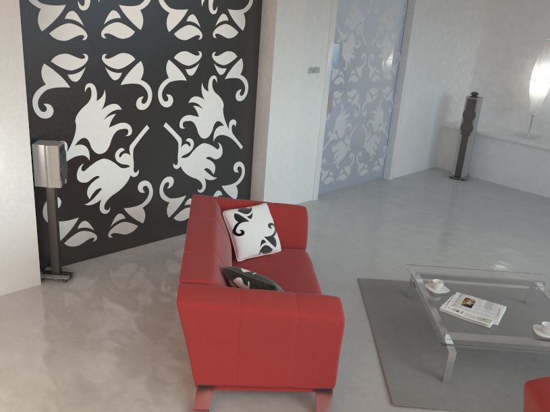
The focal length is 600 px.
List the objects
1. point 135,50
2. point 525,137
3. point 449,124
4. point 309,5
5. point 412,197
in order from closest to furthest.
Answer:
point 135,50
point 309,5
point 412,197
point 525,137
point 449,124

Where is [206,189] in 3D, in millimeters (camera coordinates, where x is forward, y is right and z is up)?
(5847, -669, 165)

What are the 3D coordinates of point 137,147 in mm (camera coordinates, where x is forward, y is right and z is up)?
(5141, -1190, 507)

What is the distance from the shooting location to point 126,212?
5251mm

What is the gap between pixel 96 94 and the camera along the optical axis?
4.73 meters

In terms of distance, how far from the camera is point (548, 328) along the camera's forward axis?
387 centimetres

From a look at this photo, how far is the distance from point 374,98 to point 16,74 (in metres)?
4.59

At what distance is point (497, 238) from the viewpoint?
6314mm

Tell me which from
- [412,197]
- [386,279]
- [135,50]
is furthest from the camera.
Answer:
[412,197]

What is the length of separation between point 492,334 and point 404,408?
795 mm

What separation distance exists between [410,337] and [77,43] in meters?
3.29

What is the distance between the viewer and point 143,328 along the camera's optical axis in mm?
4145

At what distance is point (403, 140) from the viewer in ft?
26.5

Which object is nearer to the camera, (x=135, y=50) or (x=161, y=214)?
(x=135, y=50)

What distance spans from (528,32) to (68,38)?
6301 mm

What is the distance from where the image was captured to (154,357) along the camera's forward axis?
3.83 meters

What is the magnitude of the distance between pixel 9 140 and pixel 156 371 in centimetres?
192

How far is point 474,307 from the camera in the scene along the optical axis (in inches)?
162

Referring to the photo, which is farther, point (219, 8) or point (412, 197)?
point (412, 197)

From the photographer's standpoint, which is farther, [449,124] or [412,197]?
[449,124]

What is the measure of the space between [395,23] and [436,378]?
4.84 meters

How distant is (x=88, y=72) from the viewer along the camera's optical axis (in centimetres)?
463

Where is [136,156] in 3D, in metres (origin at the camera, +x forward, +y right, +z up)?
(5.16, -1.20, 0.43)
